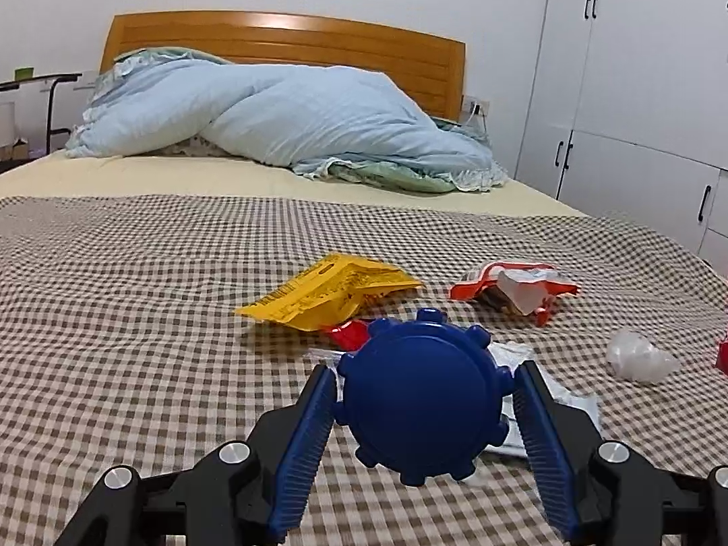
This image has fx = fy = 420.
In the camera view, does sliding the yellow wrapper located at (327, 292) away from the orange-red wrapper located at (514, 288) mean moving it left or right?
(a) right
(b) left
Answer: b
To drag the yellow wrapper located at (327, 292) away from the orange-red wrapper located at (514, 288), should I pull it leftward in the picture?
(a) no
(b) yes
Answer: b
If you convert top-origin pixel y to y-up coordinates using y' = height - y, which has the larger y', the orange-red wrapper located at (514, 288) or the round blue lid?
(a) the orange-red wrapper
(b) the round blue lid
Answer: a
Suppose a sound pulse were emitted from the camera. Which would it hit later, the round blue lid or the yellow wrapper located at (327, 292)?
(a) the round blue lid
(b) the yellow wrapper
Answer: b
